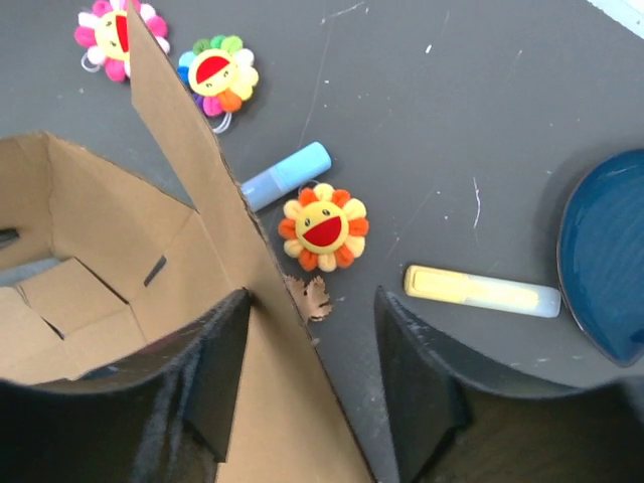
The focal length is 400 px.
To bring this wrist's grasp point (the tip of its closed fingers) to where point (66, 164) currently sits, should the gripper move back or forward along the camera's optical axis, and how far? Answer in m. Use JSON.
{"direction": "forward", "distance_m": 0.026}

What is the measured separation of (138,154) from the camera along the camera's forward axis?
0.321 m

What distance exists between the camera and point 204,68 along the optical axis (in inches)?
12.19

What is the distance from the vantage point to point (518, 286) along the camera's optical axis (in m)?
0.300

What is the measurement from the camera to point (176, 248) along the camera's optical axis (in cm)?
21.0

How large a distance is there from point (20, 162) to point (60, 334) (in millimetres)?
193

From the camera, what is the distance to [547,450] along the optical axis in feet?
0.153

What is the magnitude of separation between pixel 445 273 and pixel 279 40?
9.25 inches

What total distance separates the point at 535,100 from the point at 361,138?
149 mm

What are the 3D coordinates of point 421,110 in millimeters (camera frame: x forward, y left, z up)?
(324, -82, 111)

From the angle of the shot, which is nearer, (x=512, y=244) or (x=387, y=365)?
(x=387, y=365)

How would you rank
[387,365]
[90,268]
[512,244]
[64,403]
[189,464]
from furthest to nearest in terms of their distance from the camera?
[512,244], [90,268], [387,365], [189,464], [64,403]

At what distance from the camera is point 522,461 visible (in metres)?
0.052

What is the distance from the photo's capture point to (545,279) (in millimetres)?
311

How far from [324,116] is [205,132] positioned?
0.205 m

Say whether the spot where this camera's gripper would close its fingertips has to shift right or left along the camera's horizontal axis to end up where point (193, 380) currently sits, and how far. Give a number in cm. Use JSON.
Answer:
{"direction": "left", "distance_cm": 2.3}

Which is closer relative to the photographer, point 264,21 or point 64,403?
point 64,403

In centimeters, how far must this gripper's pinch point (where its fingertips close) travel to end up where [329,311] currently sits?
16.1

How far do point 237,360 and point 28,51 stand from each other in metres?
0.360

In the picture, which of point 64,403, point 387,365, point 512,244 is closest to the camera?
point 64,403

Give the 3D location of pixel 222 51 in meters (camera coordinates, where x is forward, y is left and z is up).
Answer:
(0.311, 0.079, 0.153)

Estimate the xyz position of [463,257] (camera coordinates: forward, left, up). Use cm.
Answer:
(31.3, -11.2, -1.0)

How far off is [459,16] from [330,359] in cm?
30.5

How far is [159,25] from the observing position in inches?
12.63

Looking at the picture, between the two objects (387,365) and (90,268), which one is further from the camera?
(90,268)

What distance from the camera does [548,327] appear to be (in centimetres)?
30.8

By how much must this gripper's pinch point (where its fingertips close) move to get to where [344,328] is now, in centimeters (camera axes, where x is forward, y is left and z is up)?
(15.9, -2.1, -4.5)
